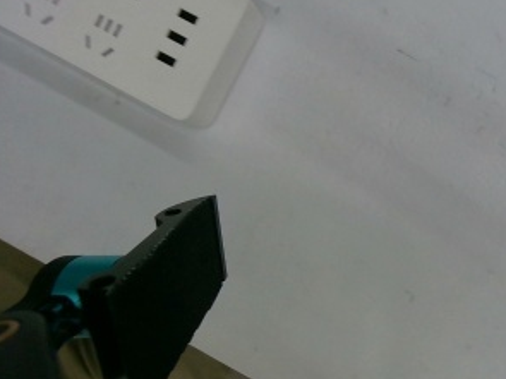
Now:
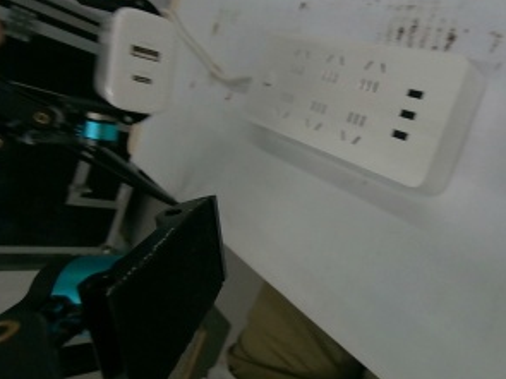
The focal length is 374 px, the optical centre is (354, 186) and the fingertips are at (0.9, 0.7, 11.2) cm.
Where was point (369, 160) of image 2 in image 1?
[124, 79]
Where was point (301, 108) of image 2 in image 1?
out of view
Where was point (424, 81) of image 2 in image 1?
[199, 4]
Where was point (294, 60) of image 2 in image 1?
out of view
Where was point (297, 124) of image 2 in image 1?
[11, 8]
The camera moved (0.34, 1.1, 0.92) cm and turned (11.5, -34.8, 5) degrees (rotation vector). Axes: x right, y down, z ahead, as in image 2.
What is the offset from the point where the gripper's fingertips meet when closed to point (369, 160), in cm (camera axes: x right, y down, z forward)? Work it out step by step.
Same point in image 1: (124, 79)
Lens distortion: small
With the camera's turn undone = (124, 79) rotated by (-11.5, 34.8, -5) degrees = (374, 176)
Parallax in y = 176 - 160 = 16 px
Pixels from centre = 176 - 186 = -10 px
Depth = (focal length × move down - pixels from centre × move ahead) / parallax = (374 × 1.1 - (-10) × 0.92) / 16 = (411.4 - (-9.2)) / 16 = 420.6 / 16 = 26.3 cm
Right of the camera = (x - centre x) × depth / focal length = (369 - 354) × 26.3 / 374 = 1.1 cm
Down from the camera = (y - centre y) × depth / focal length = (160 - 186) × 26.3 / 374 = -1.8 cm
From the fingertips = (right, down, depth) - fingertips = (1.1, -1.8, 26.3) - (0.9, 0.7, 11.2) = (0.2, -2.5, 15.1) cm
Is that point where the fingertips would close? no
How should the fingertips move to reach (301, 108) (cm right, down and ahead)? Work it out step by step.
Same point in image 1: out of view, so can't triangulate
Estimated depth ≈ 30.7 cm
Right of the camera = (x - centre x) × depth / focal length = (301 - 354) × 30.7 / 374 = -4.4 cm
Down from the camera = (y - centre y) × depth / focal length = (108 - 186) × 30.7 / 374 = -6.4 cm
From the fingertips = (right, down, depth) - fingertips = (-4.4, -6.4, 30.7) - (0.9, 0.7, 11.2) = (-5.3, -7.1, 19.5) cm
Is that point where the fingertips would close? no
